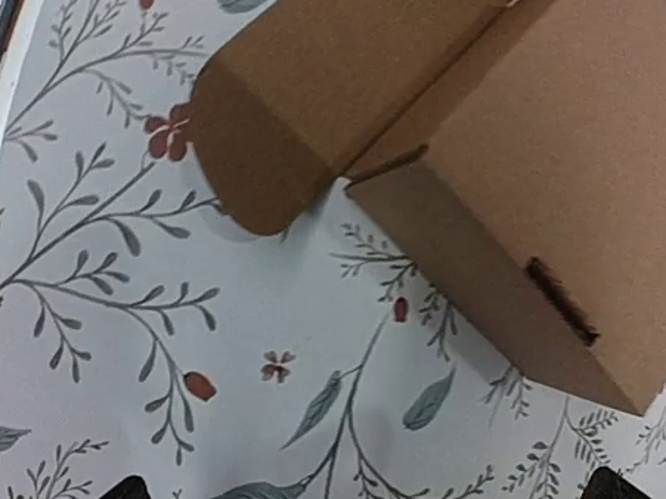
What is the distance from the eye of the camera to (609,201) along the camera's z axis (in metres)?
0.116

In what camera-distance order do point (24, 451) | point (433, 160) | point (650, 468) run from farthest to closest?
point (650, 468), point (24, 451), point (433, 160)

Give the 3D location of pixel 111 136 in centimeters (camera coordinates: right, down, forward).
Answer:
(-7.0, -3.5, 14.6)

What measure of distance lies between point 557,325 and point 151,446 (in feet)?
0.417

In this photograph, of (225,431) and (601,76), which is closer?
(601,76)

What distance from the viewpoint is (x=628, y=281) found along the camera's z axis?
117 millimetres

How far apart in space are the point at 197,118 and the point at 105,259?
52 millimetres

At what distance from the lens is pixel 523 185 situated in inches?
4.32

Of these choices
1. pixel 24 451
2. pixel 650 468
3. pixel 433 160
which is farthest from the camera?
pixel 650 468

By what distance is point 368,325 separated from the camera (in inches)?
6.48

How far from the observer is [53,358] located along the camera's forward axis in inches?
5.53

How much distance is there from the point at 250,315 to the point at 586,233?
0.101m

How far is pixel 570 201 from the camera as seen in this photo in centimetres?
11.3

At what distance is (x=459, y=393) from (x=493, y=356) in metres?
0.019

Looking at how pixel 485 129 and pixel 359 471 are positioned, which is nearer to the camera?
pixel 485 129

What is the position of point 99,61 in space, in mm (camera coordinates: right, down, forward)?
(-77, -61, 145)

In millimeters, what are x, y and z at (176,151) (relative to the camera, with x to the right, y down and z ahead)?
(-49, -31, 151)

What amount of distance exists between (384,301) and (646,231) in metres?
0.086

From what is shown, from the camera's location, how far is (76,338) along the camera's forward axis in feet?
0.468

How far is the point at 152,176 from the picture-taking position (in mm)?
149

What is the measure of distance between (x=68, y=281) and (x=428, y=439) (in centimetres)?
13.3

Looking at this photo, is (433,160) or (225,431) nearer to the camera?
(433,160)

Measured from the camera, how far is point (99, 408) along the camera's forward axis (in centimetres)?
14.4
